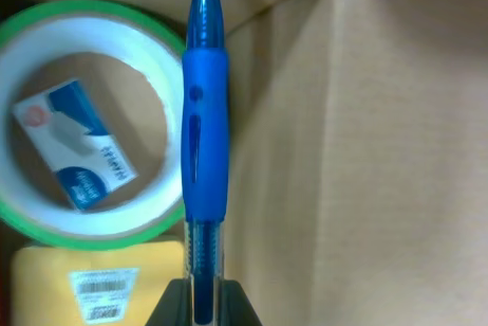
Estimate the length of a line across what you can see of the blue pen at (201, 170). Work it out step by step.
True size ≈ 1.1 cm
Opposite edges: (182, 170), (227, 170)
Size in pixels = 227 - 182 = 45 px
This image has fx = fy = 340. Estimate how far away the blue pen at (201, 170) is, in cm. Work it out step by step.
Depth = focal length * true size / size in pixels = 340 * 1.1 / 45 = 8.3 cm
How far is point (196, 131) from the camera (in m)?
0.081
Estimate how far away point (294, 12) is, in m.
0.112
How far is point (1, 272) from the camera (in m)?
0.155
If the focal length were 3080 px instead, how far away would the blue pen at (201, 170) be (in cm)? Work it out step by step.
Depth = focal length * true size / size in pixels = 3080 * 1.1 / 45 = 75.3 cm
